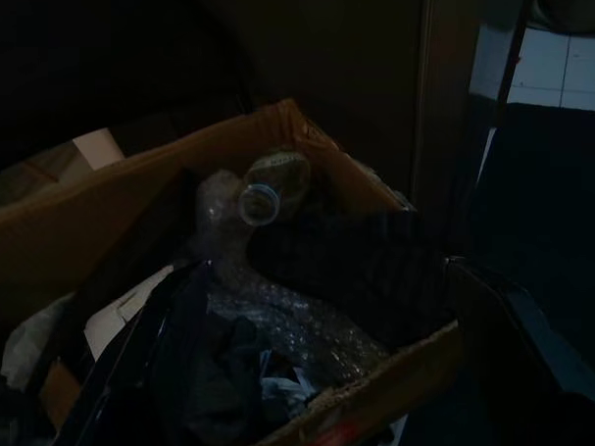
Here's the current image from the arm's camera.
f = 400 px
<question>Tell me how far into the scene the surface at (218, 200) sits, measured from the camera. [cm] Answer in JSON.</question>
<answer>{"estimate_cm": 39.6}</answer>
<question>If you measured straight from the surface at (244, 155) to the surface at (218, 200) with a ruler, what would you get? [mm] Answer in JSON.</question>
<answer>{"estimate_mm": 77}</answer>
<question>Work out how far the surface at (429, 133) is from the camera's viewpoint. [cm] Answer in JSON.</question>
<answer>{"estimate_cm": 47.1}</answer>
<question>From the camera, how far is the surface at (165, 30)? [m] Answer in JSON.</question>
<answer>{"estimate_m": 0.486}</answer>
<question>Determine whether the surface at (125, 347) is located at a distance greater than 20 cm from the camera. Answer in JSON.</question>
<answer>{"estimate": false}</answer>
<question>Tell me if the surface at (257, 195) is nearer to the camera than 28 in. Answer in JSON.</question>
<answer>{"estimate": true}</answer>
